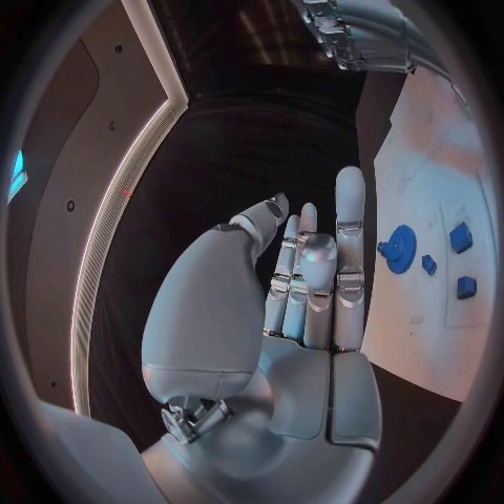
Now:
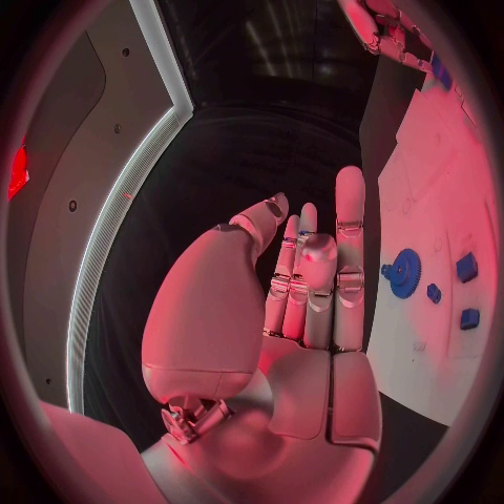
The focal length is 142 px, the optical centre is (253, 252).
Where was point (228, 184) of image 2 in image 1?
[225, 174]
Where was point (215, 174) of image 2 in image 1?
[212, 165]
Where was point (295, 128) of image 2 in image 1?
[291, 117]
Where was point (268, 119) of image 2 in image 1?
[264, 108]
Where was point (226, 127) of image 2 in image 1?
[222, 118]
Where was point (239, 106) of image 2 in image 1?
[235, 97]
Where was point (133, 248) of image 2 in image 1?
[133, 243]
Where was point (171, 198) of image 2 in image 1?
[169, 192]
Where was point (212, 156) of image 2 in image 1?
[209, 148]
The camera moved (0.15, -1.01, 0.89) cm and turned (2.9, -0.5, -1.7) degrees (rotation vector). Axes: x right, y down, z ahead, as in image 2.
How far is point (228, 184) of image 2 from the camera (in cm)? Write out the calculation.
In image 1: (225, 174)
Lens distortion: too large to triangulate
Estimated depth ≈ 79.8 cm
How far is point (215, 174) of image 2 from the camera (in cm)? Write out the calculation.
In image 1: (212, 165)
Lens distortion: too large to triangulate
Estimated depth ≈ 85.2 cm
